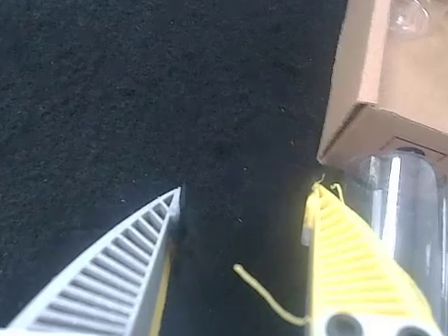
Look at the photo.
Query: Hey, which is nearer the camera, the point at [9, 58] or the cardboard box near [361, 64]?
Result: the cardboard box near [361, 64]
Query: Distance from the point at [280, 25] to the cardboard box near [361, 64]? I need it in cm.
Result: around 8.8 cm
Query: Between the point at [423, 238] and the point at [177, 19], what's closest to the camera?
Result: the point at [423, 238]
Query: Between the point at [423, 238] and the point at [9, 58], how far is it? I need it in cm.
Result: around 20.4 cm
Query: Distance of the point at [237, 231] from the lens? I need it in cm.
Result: around 18.4 cm
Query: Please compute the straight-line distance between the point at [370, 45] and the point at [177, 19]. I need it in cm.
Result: around 11.4 cm
